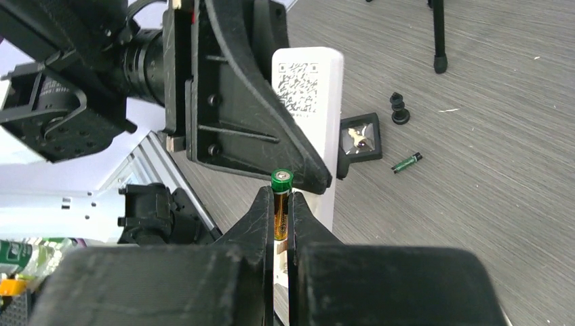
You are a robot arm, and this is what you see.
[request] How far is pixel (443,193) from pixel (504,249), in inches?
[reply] 3.4 inches.
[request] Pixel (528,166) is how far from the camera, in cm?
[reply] 34.1 centimetres.
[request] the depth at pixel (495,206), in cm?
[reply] 34.1 centimetres.
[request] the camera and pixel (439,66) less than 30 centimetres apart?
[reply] No.
